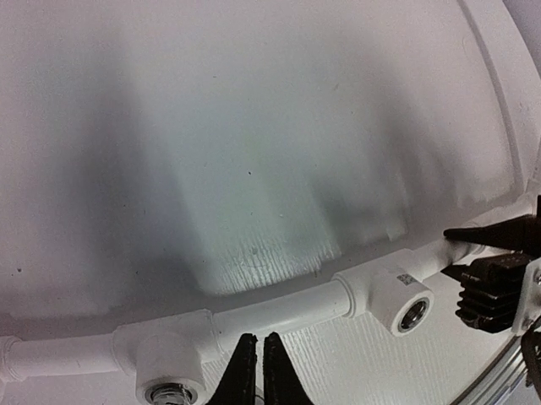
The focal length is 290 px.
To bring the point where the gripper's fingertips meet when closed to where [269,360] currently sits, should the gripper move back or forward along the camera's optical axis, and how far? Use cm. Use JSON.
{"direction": "back", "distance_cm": 2.0}

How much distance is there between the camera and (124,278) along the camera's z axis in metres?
0.168

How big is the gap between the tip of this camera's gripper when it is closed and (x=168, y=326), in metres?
0.082

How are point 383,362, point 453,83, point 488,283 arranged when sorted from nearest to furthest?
point 488,283 → point 383,362 → point 453,83

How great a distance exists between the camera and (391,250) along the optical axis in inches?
8.44

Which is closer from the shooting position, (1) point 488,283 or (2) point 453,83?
(1) point 488,283

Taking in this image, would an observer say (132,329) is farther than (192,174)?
No

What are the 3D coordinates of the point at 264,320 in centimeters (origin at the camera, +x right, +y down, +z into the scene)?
(0.1, 7.4, 16.3)

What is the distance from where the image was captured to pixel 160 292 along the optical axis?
6.82 inches

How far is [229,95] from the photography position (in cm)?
19.2

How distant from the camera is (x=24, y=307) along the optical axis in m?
0.148

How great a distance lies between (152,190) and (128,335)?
9.3cm

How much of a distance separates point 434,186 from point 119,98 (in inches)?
10.49

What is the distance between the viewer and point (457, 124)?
0.244 m

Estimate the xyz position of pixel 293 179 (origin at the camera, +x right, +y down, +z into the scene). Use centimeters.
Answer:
(2.1, -1.3, 19.8)

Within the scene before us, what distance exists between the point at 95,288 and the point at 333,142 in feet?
0.650

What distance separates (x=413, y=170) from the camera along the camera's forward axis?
0.736 feet

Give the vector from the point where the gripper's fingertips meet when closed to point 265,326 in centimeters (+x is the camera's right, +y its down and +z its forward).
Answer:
(0.1, 2.6, 6.8)

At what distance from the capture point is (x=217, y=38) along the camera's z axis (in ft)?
0.633

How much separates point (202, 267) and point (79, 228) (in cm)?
8.7

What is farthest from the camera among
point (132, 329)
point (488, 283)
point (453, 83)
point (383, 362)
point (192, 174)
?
point (453, 83)

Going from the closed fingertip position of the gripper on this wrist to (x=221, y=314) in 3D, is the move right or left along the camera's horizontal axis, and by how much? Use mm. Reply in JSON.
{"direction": "left", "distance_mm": 26}

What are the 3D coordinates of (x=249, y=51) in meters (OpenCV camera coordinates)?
(-0.010, -0.110, 0.198)

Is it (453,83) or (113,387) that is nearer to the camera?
(113,387)

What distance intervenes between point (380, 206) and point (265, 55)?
0.147 meters

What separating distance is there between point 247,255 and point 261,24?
178 millimetres

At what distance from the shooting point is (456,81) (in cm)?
25.1
